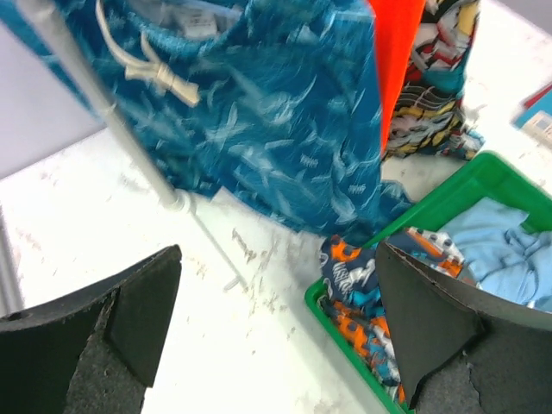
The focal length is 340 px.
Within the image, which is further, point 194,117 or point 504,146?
point 504,146

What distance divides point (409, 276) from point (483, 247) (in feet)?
1.489

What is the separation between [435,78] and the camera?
14.27 inches

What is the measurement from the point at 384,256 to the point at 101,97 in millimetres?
327

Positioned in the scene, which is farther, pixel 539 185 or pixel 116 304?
pixel 539 185

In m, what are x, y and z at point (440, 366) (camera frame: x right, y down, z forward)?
(0.042, 0.041, 0.088)

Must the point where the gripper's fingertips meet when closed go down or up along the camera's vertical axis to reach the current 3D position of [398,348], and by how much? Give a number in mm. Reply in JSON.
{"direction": "down", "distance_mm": 31}

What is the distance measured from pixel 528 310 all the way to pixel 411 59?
337mm

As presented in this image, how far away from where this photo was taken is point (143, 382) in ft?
0.353

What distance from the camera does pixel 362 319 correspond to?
422mm

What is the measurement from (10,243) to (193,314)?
1.182ft

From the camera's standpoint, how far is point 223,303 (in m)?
0.509

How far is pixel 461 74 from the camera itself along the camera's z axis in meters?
0.354

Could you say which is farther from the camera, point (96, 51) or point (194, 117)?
point (194, 117)

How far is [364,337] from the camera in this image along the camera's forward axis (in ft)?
1.347

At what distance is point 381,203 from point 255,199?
0.654ft

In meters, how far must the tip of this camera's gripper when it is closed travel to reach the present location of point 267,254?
0.392

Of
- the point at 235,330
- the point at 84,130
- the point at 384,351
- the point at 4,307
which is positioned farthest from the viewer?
the point at 84,130

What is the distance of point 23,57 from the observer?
1.678 ft

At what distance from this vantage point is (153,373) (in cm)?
11.6

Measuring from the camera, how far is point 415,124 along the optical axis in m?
0.444

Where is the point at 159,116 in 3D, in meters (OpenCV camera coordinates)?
(-0.155, -0.118, 0.428)

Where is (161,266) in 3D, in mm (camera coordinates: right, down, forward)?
(-44, 21, 124)

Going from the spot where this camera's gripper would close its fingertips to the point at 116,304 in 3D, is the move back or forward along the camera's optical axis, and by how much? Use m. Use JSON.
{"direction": "back", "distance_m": 0.059}

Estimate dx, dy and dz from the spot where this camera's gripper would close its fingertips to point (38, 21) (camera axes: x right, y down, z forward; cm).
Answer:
(-18.7, -16.4, 11.1)

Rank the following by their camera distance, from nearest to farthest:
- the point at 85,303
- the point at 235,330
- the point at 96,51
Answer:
1. the point at 85,303
2. the point at 96,51
3. the point at 235,330

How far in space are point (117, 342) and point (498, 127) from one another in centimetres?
70.1
